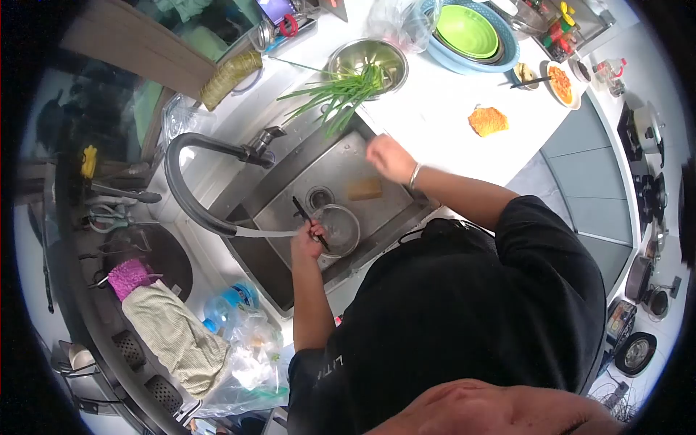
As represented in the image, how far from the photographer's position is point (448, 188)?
1.361ft

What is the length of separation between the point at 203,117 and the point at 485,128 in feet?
2.565

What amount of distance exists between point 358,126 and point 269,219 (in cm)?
49.5

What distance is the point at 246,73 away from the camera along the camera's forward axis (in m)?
0.407

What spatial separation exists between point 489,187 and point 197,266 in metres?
0.838

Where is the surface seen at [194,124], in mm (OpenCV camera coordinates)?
(-455, -254, 462)

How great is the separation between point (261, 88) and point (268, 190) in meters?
0.434

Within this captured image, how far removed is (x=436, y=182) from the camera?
431mm

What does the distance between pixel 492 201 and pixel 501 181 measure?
0.275m

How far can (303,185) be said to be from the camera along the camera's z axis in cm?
80.8

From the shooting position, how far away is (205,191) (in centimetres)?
61.0

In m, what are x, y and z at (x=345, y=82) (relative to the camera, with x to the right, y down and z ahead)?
(-0.027, -0.314, 0.464)

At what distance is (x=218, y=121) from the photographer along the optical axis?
1.504 feet

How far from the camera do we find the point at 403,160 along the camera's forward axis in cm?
46.6

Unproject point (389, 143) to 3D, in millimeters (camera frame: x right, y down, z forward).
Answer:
(71, -156, 471)

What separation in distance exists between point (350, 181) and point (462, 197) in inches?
18.36

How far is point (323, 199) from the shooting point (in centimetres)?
86.3

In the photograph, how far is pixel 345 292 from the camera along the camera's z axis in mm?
594
